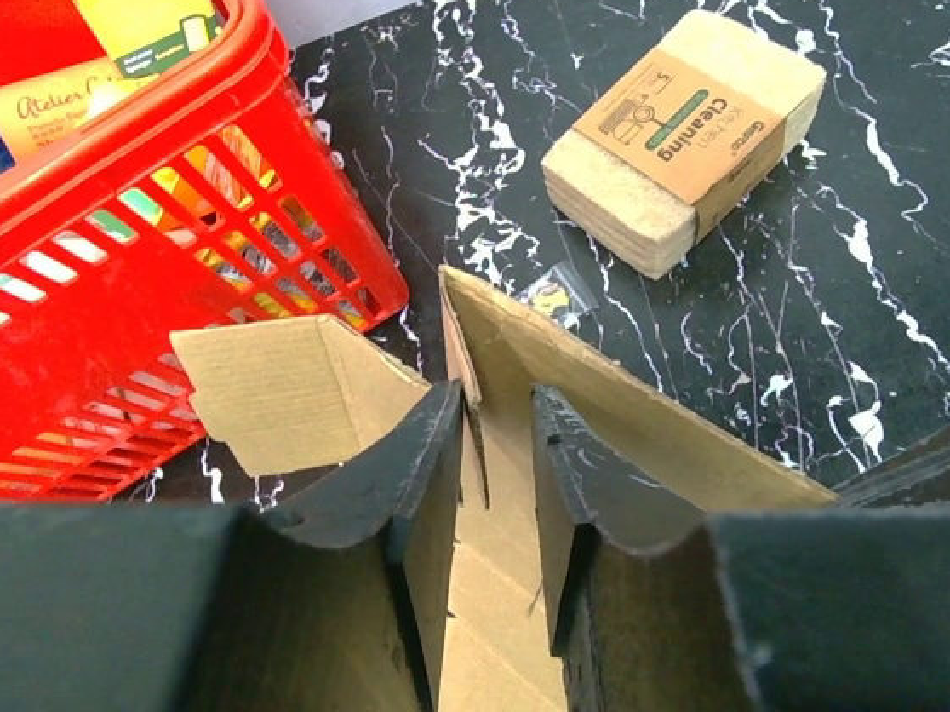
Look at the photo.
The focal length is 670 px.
Q1. From which side should air be blown at the small printed cardboard box located at (295,392) to move it toward the photo's middle, right or left?
A1. Left

Q2. If the image were cropped to keep only x < width / 2, would the part of the small printed cardboard box located at (295,392) be cut out?
A2. No

